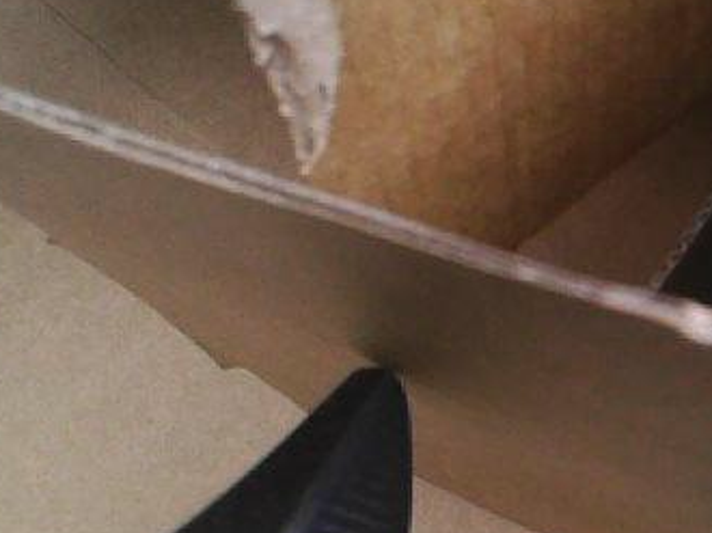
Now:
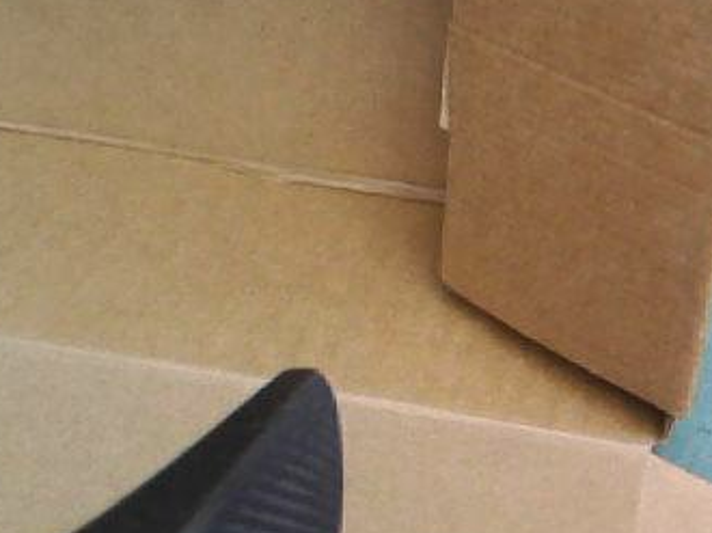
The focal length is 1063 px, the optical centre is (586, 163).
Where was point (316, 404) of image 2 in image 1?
on the gripper
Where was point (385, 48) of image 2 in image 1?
out of view
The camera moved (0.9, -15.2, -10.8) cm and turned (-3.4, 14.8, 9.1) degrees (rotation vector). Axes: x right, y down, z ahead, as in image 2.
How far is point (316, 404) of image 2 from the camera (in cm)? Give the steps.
Same point in image 1: it moves with the camera, so can't triangulate
Estimated depth ≈ 11.0 cm
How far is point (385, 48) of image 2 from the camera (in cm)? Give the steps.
Same point in image 1: out of view, so can't triangulate
Estimated depth ≈ 39.2 cm
